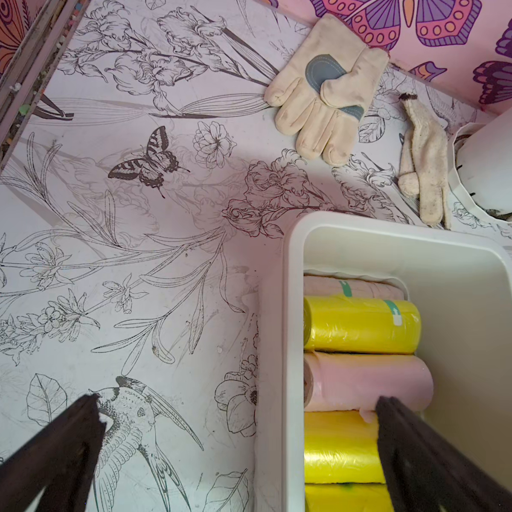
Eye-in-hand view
Which way, and how far, should the hand shift sideways to be centered on the storage box seen at [454, 272], in m? Answer in a sentence.
Taken left-right from the claw, the storage box seen at [454, 272] is located 0.208 metres to the right.

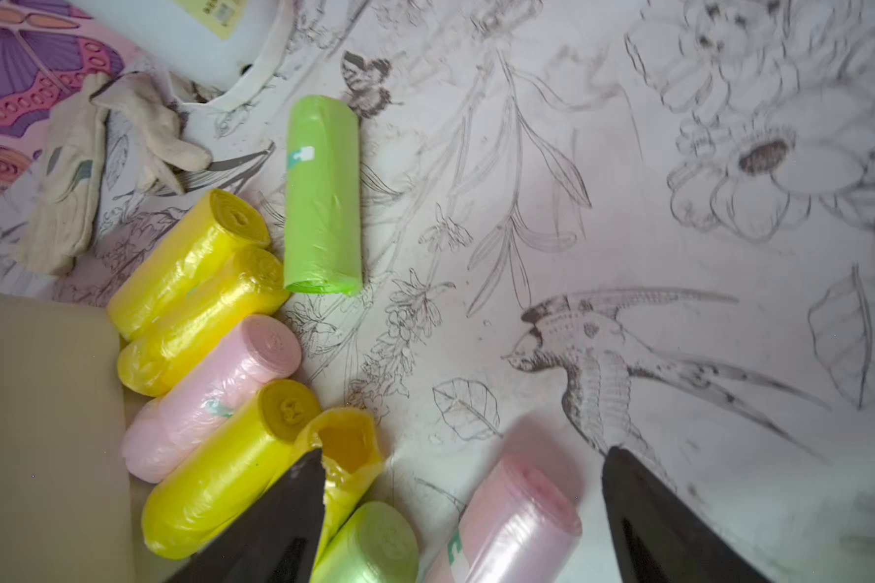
Which way, and how far, should the hand shift sideways to be centered on the green roll seen at [323, 192], in m? Answer in a sentence.
Taken left-right from the claw, the green roll seen at [323, 192] is located 0.097 metres to the left.

